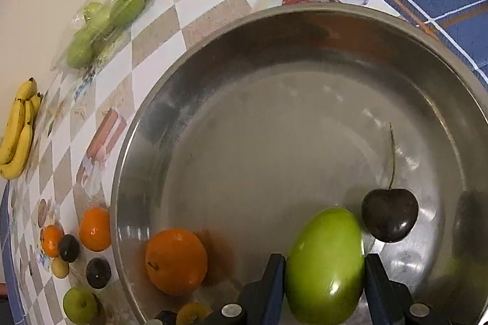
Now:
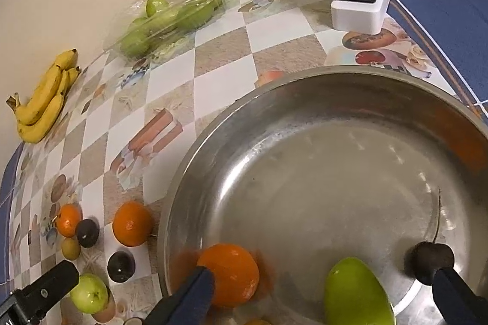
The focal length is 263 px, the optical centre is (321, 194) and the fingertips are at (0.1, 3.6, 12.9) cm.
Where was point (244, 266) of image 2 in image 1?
[188, 249]
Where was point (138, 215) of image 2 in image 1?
[99, 218]
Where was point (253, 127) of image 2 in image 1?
[179, 102]
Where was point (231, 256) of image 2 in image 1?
[174, 241]
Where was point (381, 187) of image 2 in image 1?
[323, 134]
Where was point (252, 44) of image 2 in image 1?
[181, 20]
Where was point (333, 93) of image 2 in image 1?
[252, 42]
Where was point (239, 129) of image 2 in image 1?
[165, 107]
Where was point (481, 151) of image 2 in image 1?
[433, 68]
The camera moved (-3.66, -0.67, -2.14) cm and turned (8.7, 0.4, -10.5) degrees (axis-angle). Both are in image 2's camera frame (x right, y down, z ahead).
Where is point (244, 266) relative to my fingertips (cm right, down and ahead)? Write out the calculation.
Match in image 1: (188, 249)
Lens distortion: too large to triangulate
Depth by eye ≈ 14.4 cm
Right of the camera ≈ -4.5 cm
Down from the camera ≈ 4.2 cm
Offset = (right, down, depth) - fingertips = (-4.5, 4.2, 14.4) - (0.1, 3.6, 12.9) = (-4.6, 0.6, 1.5) cm
Between the fingers? maybe
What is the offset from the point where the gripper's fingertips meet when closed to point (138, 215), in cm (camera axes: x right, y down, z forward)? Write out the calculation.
Match in image 1: (99, 218)
Lens distortion: too large to triangulate
Depth by eye ≈ 16.7 cm
Right of the camera ≈ -14.2 cm
Down from the camera ≈ 1.7 cm
Offset = (right, down, depth) - fingertips = (-14.2, 1.7, 16.7) - (0.1, 3.6, 12.9) = (-14.3, -1.9, 3.8) cm
Between the fingers? no
